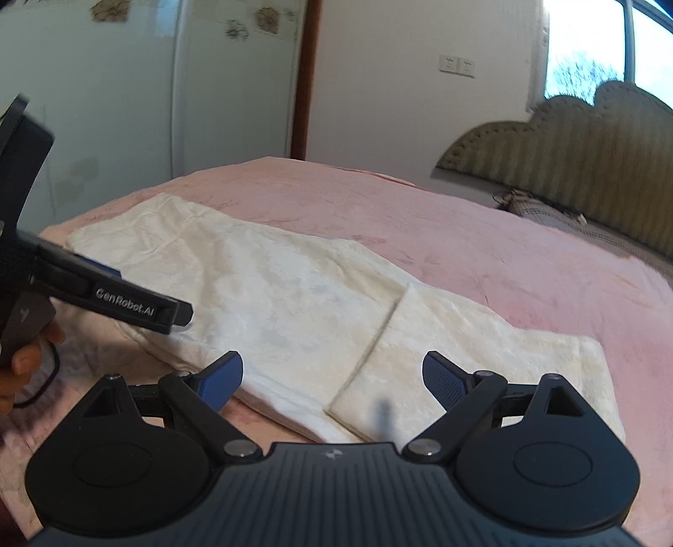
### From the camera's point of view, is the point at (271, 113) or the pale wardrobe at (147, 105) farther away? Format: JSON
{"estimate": "point at (271, 113)"}

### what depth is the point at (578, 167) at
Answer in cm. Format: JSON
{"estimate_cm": 107.6}

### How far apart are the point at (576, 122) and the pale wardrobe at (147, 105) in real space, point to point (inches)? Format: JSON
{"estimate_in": 69.6}

